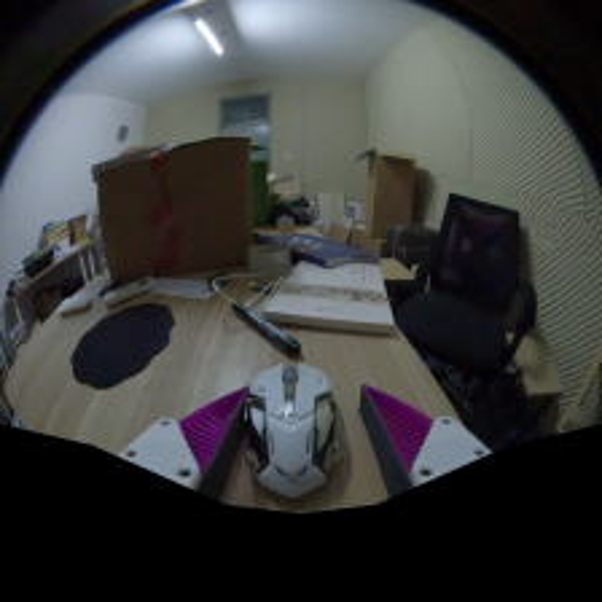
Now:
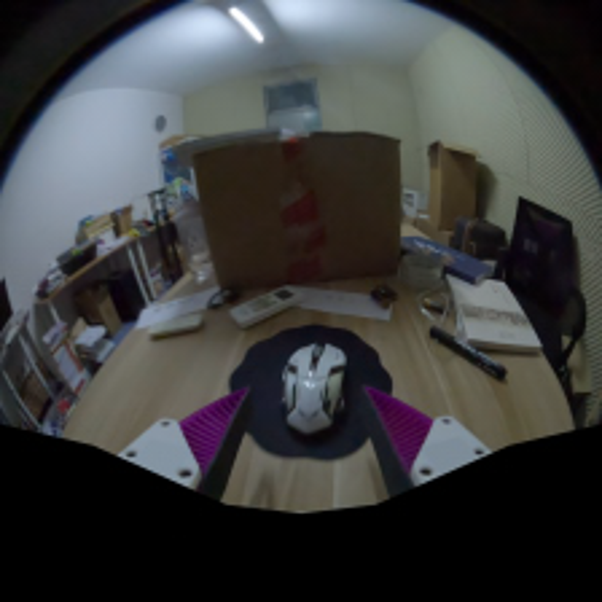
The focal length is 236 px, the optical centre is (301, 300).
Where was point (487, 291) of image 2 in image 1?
[342, 273]
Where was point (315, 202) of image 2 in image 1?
[171, 204]
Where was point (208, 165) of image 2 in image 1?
[105, 181]
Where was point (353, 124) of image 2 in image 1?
[301, 138]
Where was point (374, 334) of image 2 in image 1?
[185, 309]
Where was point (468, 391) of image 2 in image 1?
[235, 360]
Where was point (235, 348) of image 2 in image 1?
[96, 319]
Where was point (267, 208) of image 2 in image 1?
[138, 212]
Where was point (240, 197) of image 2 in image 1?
[122, 205]
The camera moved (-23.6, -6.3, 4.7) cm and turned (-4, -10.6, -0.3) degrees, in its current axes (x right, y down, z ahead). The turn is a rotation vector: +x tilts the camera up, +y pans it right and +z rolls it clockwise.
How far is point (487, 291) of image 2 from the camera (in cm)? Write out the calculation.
In image 1: (342, 273)
Lens distortion: too large to triangulate
Depth by eye: about 37.7 cm
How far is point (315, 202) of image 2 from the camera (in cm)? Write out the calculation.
In image 1: (171, 204)
Lens distortion: too large to triangulate
Depth by eye: about 42.6 cm
